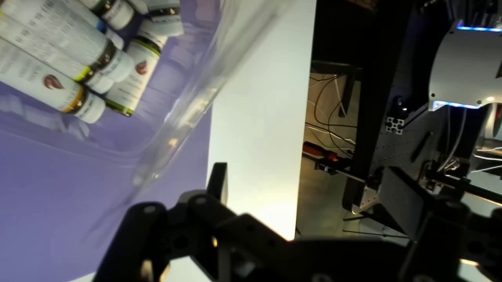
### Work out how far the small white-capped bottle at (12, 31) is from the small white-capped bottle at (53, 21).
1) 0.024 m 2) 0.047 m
1

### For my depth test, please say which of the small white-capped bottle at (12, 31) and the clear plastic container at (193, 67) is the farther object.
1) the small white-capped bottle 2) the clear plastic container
2

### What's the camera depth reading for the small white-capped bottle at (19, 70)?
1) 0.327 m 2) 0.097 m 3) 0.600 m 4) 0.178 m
4

